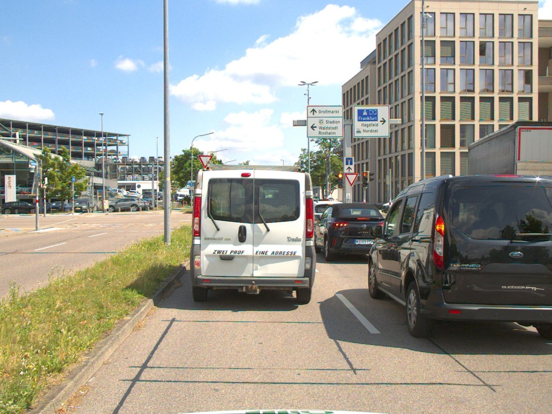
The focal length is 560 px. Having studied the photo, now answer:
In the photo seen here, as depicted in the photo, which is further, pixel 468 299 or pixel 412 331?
pixel 412 331

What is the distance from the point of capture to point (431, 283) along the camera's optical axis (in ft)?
20.0

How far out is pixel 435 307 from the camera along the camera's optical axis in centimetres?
614

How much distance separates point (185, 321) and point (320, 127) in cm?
2539

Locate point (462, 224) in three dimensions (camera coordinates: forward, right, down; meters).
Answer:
(6.06, 2.01, 0.18)

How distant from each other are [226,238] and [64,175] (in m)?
56.2

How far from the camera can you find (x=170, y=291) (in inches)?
369

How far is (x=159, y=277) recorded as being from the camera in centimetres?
984

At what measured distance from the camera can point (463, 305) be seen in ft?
19.4

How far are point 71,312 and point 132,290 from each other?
180 cm

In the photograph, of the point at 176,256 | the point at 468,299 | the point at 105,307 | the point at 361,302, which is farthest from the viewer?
the point at 176,256

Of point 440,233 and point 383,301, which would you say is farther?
point 383,301

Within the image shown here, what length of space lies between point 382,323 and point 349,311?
0.89 m

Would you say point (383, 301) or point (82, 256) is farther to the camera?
point (82, 256)

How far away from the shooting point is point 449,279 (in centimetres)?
597

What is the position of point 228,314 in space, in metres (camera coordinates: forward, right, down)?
(7.63, -0.65, 1.41)

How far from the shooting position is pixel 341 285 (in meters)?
10.6

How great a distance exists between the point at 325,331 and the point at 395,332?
0.84 metres

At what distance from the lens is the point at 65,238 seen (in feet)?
76.2

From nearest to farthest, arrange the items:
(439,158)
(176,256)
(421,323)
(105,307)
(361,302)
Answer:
(421,323) < (105,307) < (361,302) < (176,256) < (439,158)

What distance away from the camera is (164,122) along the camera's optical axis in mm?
15961

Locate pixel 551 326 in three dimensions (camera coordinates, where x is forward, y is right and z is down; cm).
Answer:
(666, 323, 134)

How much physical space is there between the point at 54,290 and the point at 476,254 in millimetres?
6036
